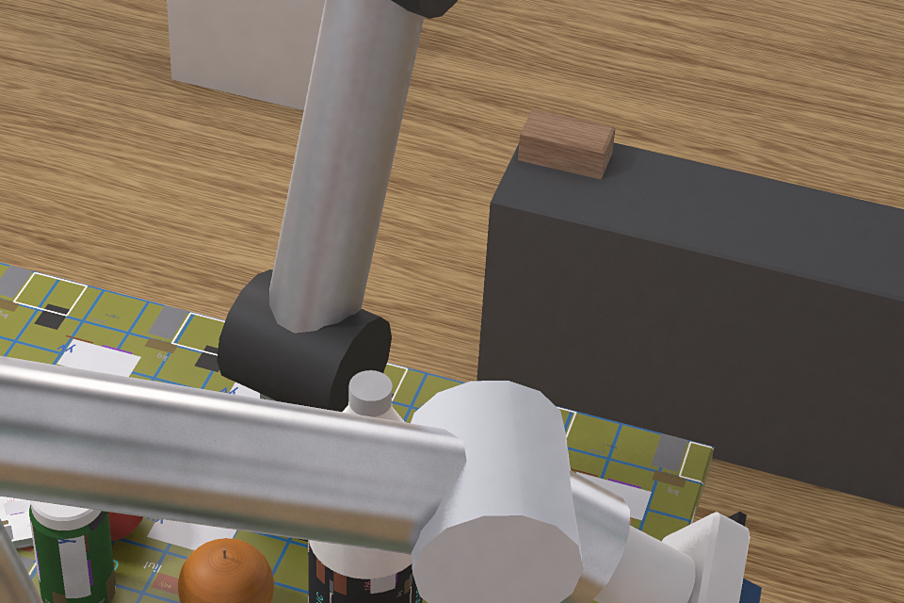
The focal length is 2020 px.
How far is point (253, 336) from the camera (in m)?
1.618
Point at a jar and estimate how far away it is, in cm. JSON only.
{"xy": [72, 553], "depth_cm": 157.0}
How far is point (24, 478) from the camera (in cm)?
102.1
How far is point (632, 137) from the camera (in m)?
3.478
